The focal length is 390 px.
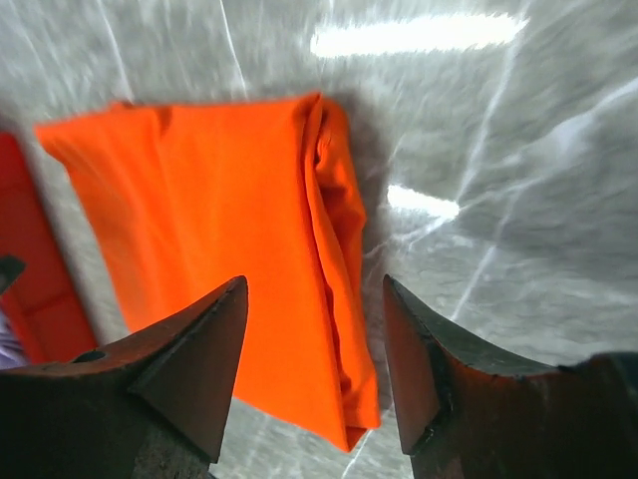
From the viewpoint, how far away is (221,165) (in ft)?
0.614

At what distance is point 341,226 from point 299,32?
0.291 feet

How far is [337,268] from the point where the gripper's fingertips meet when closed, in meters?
0.034

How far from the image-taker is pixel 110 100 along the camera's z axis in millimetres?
284

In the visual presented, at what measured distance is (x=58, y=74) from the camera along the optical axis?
0.314 meters

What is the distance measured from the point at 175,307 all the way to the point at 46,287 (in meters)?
0.297

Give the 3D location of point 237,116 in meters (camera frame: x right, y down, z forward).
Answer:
(-0.040, -0.054, 0.176)

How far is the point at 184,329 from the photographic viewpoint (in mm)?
93

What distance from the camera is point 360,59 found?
16.2 cm

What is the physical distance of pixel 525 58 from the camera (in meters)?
0.129

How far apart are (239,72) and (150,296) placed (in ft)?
0.620

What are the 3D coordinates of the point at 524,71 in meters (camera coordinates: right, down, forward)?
(0.066, -0.056, 0.130)

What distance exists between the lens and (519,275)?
0.159 meters

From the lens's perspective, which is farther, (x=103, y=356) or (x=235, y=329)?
(x=235, y=329)

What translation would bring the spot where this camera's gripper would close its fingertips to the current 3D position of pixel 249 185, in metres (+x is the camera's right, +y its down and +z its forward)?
(-0.030, -0.043, 0.031)

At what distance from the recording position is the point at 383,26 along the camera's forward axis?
0.497ft

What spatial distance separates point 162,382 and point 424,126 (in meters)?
0.131

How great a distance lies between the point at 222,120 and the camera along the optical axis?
18.1 centimetres

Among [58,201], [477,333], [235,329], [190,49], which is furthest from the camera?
[58,201]

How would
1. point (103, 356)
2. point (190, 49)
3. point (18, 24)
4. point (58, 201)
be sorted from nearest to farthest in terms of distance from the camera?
point (103, 356), point (190, 49), point (18, 24), point (58, 201)

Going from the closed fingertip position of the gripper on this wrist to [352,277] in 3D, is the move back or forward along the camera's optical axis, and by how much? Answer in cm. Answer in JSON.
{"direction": "forward", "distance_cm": 4.6}

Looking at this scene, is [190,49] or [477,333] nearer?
[477,333]

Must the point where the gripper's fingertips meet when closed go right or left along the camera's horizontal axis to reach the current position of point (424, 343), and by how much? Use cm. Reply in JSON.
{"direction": "right", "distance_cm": 2.6}

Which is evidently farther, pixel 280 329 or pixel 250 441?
pixel 250 441

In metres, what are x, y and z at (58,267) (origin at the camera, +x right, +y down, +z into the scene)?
(-0.335, 0.038, 0.484)

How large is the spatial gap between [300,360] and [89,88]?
258 mm

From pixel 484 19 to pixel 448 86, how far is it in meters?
0.024
